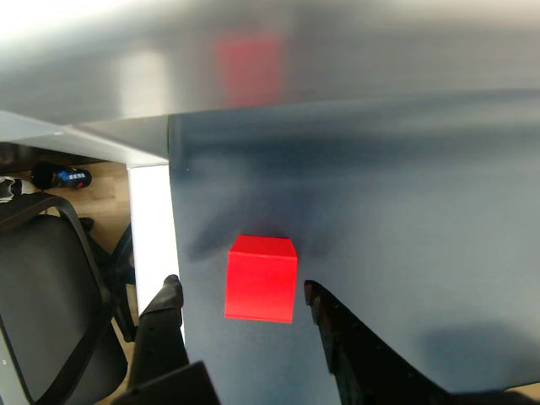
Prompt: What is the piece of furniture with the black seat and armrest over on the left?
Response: A chair

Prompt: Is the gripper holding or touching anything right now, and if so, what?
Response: Nothing, it looks empty

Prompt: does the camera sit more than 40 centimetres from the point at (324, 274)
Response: no

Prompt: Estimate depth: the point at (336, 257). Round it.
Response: 16 centimetres

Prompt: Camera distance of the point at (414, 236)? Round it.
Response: 15 centimetres

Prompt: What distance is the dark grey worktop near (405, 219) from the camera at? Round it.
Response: 15 centimetres

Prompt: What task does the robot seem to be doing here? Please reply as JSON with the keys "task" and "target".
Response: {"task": "reaching to pick up an object", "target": "red block"}

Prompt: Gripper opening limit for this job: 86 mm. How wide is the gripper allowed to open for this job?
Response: 86 mm

